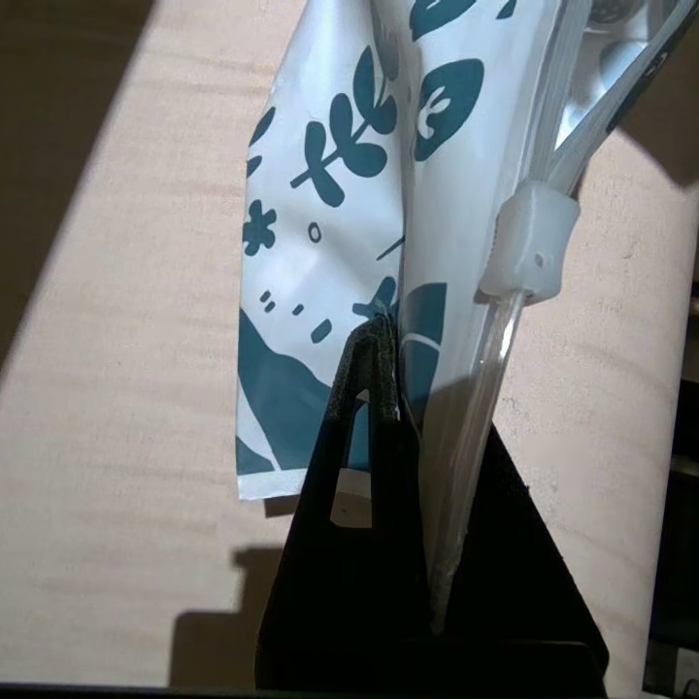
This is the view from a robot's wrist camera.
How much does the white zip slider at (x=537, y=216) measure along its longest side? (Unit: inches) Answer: Around 0.5 in.
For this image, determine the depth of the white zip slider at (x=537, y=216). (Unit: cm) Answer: Around 7.1 cm.
